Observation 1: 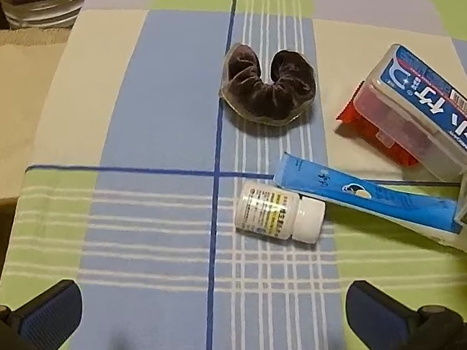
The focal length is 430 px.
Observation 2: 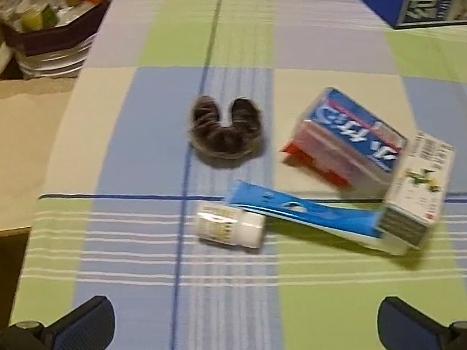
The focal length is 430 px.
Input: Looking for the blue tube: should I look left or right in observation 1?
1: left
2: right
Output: 2
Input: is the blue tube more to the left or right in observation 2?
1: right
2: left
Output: 1
